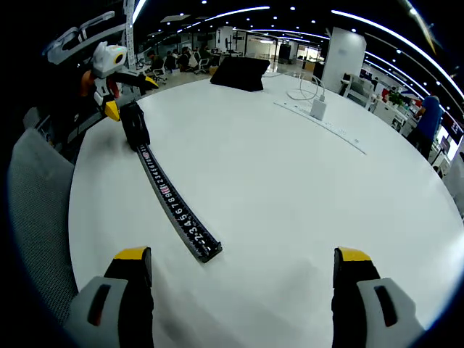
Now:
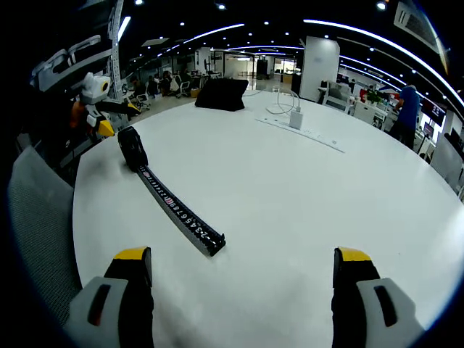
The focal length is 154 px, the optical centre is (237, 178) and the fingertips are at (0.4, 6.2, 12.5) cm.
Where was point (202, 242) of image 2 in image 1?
[195, 246]
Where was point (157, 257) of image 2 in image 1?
[156, 255]
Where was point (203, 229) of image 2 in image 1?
[198, 230]
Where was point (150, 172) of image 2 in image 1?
[150, 152]
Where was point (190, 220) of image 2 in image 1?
[185, 217]
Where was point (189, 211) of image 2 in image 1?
[185, 205]
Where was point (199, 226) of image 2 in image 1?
[194, 226]
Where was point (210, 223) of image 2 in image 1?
[206, 225]
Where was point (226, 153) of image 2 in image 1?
[238, 138]
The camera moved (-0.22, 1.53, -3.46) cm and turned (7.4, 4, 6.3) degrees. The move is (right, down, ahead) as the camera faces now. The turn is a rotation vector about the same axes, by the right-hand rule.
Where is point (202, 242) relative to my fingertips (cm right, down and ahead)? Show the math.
Same point in image 1: (195, 246)
Lens distortion: small
Corrected for the turn = (195, 246) rotated by (-7.4, -4, -6.3) degrees = (189, 279)
Disparity in y = 279 − 242 = 37 px
Pixels from centre = 279 − 178 = 101 px
Depth = (focal length × move down − pixels from centre × move ahead) / disparity = (154 × 1.53 − 101 × (-3.46)) / 37 = (235.62 − (-349.46)) / 37 = 585.08 / 37 = 15.8 cm
Right of the camera ≈ -3.9 cm
Down from the camera ≈ 7.1 cm
Offset = (right, down, depth) − fingertips = (-3.9, 7.1, 15.8) − (0.4, 6.2, 12.5) = (-4.3, 0.9, 3.3) cm
Between the fingers? no
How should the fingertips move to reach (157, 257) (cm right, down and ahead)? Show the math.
Same point in image 1: (156, 255)
Lens distortion: too large to triangulate
Depth by eye ≈ 14.8 cm
Right of the camera ≈ -9.5 cm
Down from the camera ≈ 9.4 cm
Offset = (right, down, depth) − fingertips = (-9.5, 9.4, 14.8) − (0.4, 6.2, 12.5) = (-9.9, 3.2, 2.3) cm
Between the fingers? no
